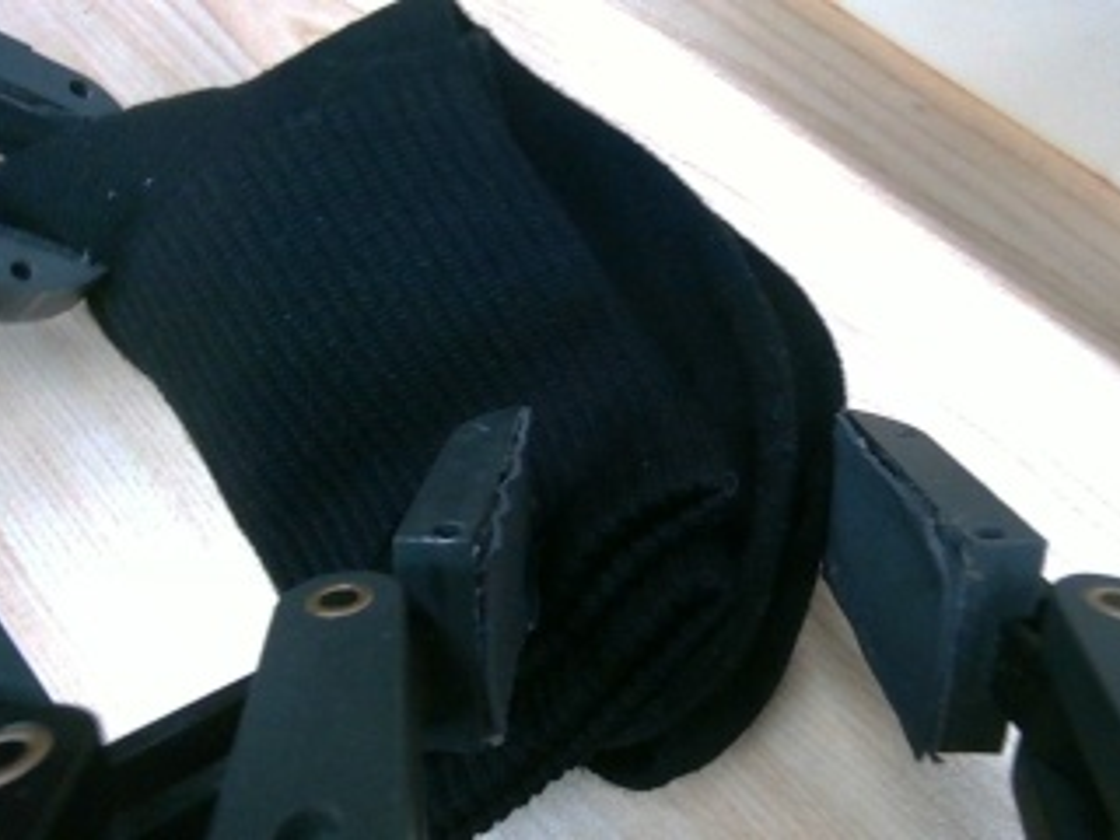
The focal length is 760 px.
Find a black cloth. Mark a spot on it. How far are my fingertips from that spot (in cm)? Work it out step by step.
Where the fingertips would meet: at (674, 463), depth ≈ 11.2 cm
Black cloth: at (407, 253), depth ≈ 10.6 cm
Forward = object depth - fingertip depth = 10.6 - 11.2 = -0.6 cm
Right of the fingertips ≈ -3.8 cm
Down from the fingertips ≈ -3.0 cm
Distance = sqrt(forward^2 + right^2 + down^2) = sqrt((-0.6)^2 + (-3.8)^2 + (-3.0)^2) = 4.9 cm
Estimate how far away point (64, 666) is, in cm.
14.2
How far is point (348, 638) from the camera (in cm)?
6.3
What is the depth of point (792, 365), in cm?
10.3
